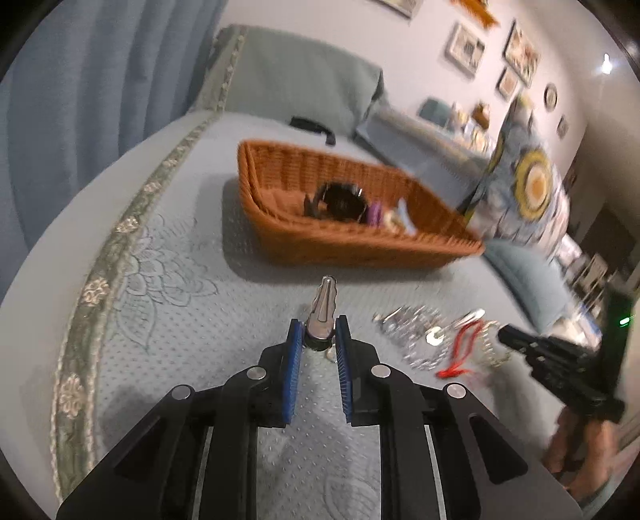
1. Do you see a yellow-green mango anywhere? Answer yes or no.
no
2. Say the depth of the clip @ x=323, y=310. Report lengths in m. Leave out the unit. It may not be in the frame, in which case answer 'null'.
0.127
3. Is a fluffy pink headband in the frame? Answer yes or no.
no
